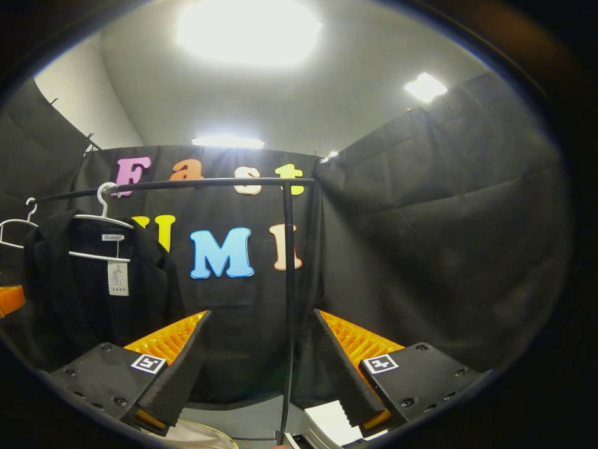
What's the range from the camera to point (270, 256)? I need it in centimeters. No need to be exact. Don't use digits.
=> One hundred nine centimetres
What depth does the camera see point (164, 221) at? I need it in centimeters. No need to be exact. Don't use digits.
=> Ninety-three centimetres
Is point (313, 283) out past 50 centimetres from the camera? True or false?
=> True
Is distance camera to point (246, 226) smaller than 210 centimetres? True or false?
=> True
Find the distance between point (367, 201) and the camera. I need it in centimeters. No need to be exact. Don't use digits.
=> Ninety-three centimetres
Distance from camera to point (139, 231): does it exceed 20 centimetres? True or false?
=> True
